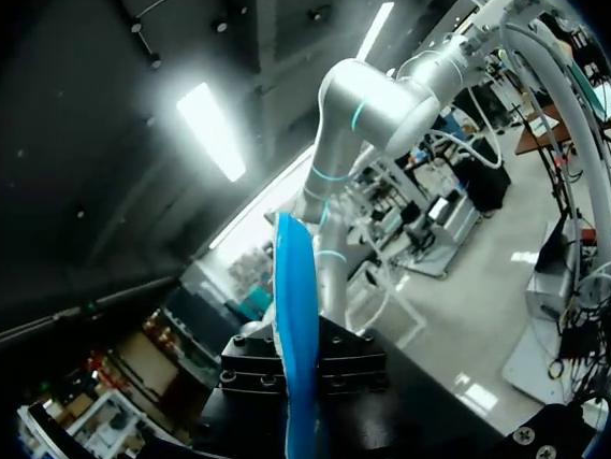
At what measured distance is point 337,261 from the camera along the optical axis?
1.690ft

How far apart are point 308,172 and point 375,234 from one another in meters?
3.125

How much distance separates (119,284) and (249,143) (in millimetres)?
3867

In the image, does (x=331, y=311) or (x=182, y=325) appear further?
(x=182, y=325)

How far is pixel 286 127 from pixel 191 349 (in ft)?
18.203

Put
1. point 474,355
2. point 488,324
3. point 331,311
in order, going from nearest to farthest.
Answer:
point 331,311 < point 474,355 < point 488,324

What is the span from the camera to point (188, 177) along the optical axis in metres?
3.897

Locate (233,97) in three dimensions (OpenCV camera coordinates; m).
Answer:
(-0.999, -1.853, 2.669)

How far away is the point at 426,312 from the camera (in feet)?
4.813

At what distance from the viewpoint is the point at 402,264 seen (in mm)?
2243

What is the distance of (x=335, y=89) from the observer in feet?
1.017

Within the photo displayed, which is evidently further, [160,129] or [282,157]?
[282,157]

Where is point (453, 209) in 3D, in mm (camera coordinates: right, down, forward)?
(1279, -189, 1660)

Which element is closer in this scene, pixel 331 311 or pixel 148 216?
pixel 331 311

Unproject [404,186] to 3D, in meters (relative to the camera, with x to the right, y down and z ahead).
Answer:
(0.942, -0.417, 2.004)

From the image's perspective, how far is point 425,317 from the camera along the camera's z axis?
1433 millimetres

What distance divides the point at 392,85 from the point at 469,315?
1421 mm

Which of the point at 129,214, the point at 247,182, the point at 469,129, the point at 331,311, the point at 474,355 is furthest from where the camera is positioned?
the point at 247,182

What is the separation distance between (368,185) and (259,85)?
7.904ft

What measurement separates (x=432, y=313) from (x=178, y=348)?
404.0cm

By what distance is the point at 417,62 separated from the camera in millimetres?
311

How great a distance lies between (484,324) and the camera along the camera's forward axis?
3.014ft

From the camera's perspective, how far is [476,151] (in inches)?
58.49
